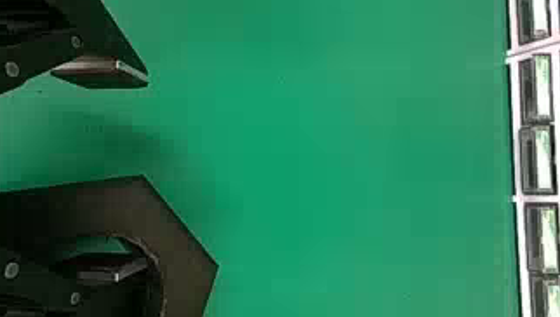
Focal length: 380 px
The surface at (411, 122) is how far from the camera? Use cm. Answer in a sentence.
From where the picture was taken, the surface at (411, 122) is about 32.1 cm away.
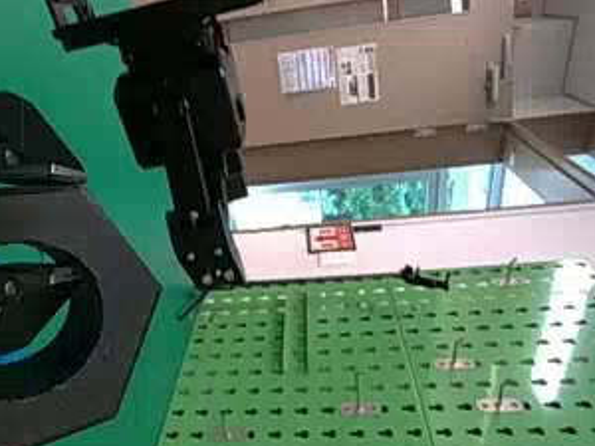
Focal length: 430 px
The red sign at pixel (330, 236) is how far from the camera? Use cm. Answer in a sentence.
From where the picture was taken, the red sign at pixel (330, 236) is about 162.1 cm away.
